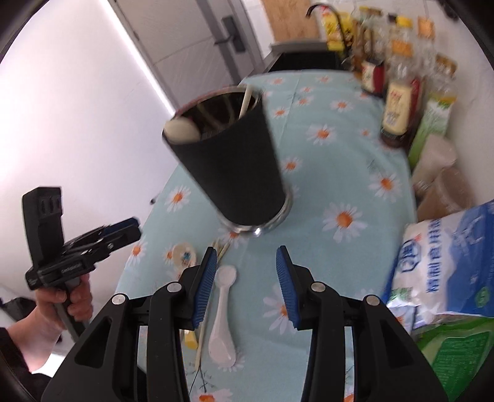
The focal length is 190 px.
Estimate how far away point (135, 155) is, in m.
1.335
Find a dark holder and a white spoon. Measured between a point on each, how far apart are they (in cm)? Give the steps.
Dark holder: at (232, 162), depth ~ 16.4 cm
White spoon: at (222, 348), depth ~ 17.2 cm
Gap across the image ~ 20.2 cm
Depth gap = 17.2 - 16.4 = 0.8 cm
Distance = sqrt(gap across the image**2 + depth gap**2) = sqrt(20.2**2 + 0.8**2) = 20.2 cm
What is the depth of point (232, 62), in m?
1.006
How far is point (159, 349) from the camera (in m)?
0.044
